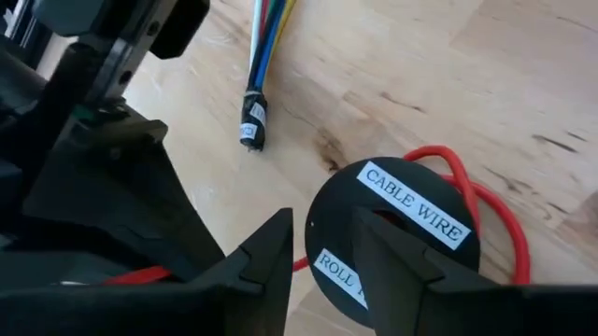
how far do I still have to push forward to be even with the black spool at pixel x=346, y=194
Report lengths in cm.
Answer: 1.9
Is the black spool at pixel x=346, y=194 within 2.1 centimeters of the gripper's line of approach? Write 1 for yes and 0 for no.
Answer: 1
